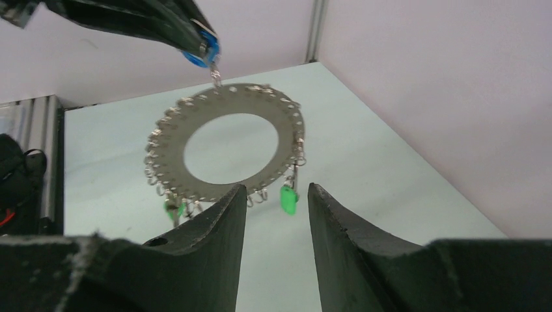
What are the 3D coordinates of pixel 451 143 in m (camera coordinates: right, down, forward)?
(0.353, -0.027, 0.567)

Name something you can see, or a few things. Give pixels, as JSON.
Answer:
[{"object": "keyring", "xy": [287, 139]}, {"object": "green-headed key", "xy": [288, 199]}]

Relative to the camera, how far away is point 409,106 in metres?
0.636

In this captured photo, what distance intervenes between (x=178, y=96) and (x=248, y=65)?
255 millimetres

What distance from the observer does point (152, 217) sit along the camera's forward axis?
483 mm

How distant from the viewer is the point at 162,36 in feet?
0.565

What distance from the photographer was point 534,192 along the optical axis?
0.458m

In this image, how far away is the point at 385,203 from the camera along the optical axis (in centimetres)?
53.9

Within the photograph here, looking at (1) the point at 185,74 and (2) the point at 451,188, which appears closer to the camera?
(2) the point at 451,188

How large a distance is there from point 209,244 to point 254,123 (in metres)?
0.607

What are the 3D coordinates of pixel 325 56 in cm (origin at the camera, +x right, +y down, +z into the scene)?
(14.6, -31.4, 87.3)

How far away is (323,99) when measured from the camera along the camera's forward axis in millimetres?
754

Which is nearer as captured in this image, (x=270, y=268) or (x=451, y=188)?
(x=270, y=268)

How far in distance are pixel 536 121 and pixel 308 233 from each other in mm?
400

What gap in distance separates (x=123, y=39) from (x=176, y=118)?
1.958ft

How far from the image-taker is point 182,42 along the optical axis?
0.174 m

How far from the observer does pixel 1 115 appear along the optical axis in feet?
2.033

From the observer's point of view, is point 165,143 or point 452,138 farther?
point 452,138
